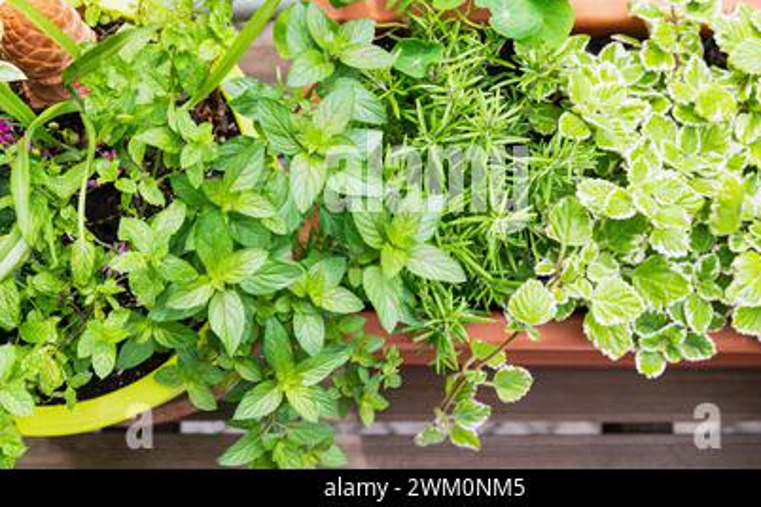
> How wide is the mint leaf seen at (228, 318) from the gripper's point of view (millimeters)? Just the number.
24
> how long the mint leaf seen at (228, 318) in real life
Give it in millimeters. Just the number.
45
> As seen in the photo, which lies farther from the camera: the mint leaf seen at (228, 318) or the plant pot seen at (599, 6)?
plant pot
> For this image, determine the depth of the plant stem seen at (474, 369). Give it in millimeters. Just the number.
1107
